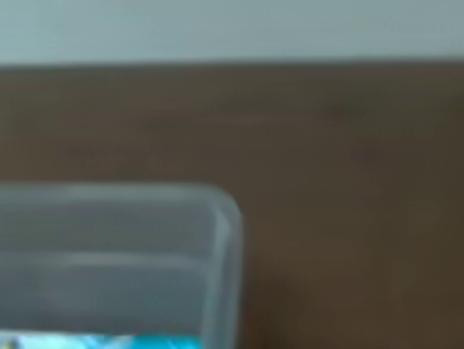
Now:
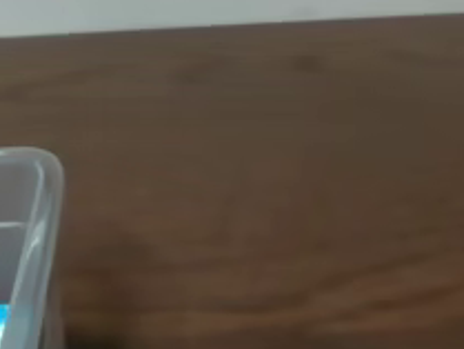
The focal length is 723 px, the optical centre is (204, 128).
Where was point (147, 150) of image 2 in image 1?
[297, 186]
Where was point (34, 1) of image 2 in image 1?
[184, 28]
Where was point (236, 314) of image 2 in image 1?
out of view
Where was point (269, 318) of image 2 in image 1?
out of view
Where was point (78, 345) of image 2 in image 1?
out of view
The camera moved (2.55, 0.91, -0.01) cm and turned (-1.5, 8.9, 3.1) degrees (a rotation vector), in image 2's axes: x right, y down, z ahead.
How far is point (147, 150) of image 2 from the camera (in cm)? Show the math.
Same point in image 1: (297, 186)
Lens distortion: small
Without the rotation = (297, 186) rotated by (1.5, -8.9, -3.1) degrees = (187, 165)
Parallax in x = 187 - 147 = 40 px
Pixels from centre = 187 - 204 = -17 px
Depth = (focal length × move right - pixels from centre × move ahead) / parallax = (723 × 2.55 - (-17) × (-0.01)) / 40 = (1843.65 - 0.17) / 40 = 1843.48 / 40 = 46.1 cm
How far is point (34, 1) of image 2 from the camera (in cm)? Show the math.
Same point in image 1: (184, 28)
Lens distortion: small
Without the rotation = (184, 28) rotated by (1.5, -8.9, -3.1) degrees = (64, 11)
Parallax in x = 64 - 34 = 30 px
Pixels from centre = 64 - 204 = -140 px
Depth = (focal length × move right - pixels from centre × move ahead) / parallax = (723 × 2.55 - (-140) × (-0.01)) / 30 = (1843.65 - 1.4) / 30 = 1842.25 / 30 = 61.4 cm
